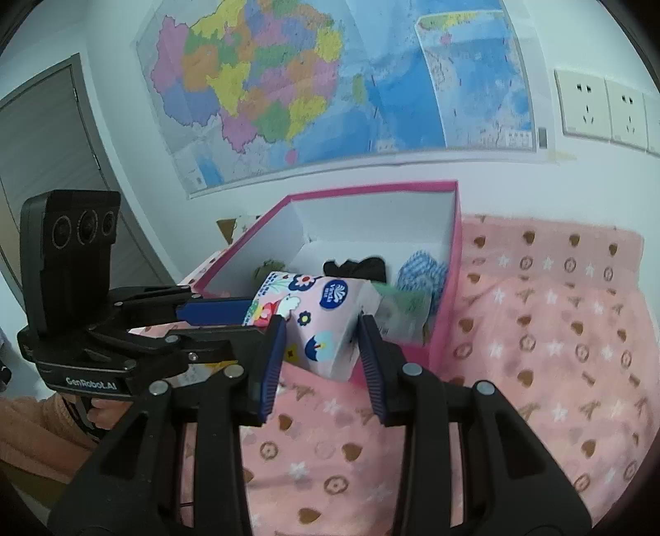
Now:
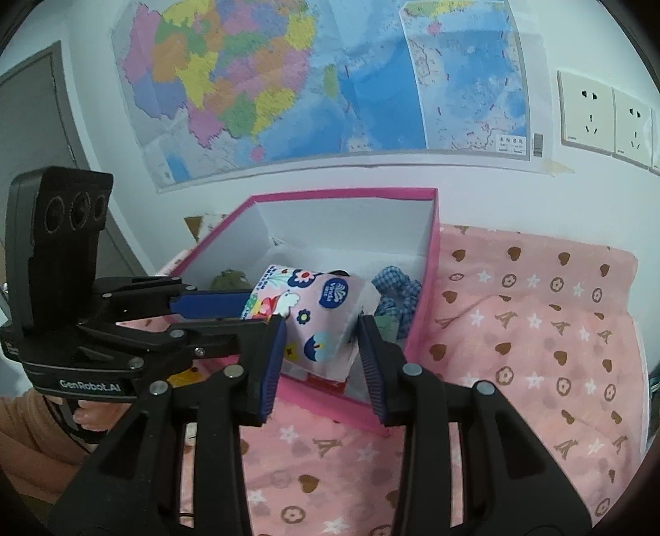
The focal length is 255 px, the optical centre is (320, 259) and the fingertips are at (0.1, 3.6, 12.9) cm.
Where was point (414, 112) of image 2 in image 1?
[433, 115]
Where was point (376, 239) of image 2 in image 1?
[405, 229]
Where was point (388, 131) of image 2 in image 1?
[412, 132]
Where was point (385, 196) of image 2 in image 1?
[411, 190]
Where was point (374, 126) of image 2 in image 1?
[399, 128]
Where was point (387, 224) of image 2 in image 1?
[415, 215]
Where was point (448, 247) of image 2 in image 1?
[470, 235]
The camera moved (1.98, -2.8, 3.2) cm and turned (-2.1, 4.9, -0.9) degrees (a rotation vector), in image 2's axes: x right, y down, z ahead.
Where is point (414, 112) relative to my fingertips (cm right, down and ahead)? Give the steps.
Same point in image 1: (433, 115)
Lens distortion: too large to triangulate
Estimated depth ~ 24.4 cm
Right of the camera ~ 10.9 cm
Down from the camera ~ -16.9 cm
Offset = (right, down, depth) - fingertips = (10.9, -16.9, 24.4) - (0.1, 3.6, 12.9) = (10.8, -20.5, 11.5) cm
Is that point where the fingertips would close? no
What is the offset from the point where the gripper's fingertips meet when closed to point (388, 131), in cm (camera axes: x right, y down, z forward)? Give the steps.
Same point in image 1: (412, 132)
Lens distortion: too large to triangulate
Estimated depth ~ 27.5 cm
Right of the camera ~ 8.4 cm
Down from the camera ~ -15.6 cm
Offset = (right, down, depth) - fingertips = (8.4, -15.6, 27.5) - (0.1, 3.6, 12.9) = (8.3, -19.2, 14.6) cm
Is that point where the fingertips would close? no
